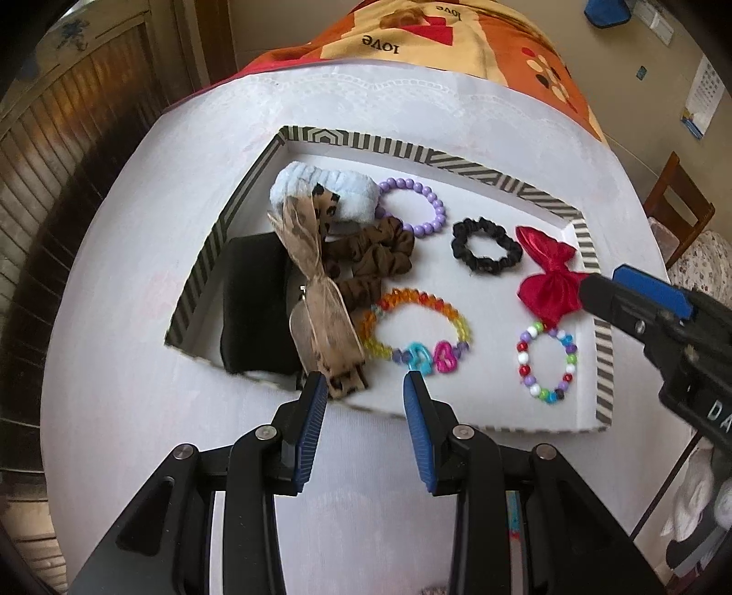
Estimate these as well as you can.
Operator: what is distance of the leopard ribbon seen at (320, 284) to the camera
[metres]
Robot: Looks like 0.169 m.
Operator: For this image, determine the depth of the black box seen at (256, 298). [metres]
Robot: It's roughly 0.157 m from the lens.
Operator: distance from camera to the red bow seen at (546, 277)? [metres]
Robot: Roughly 0.207 m.
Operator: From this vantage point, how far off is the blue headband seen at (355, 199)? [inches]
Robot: Somewhere near 7.7 in.
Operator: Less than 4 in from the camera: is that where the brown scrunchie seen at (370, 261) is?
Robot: No.
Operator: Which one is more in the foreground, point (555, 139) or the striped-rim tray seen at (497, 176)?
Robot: The striped-rim tray seen at (497, 176) is closest.
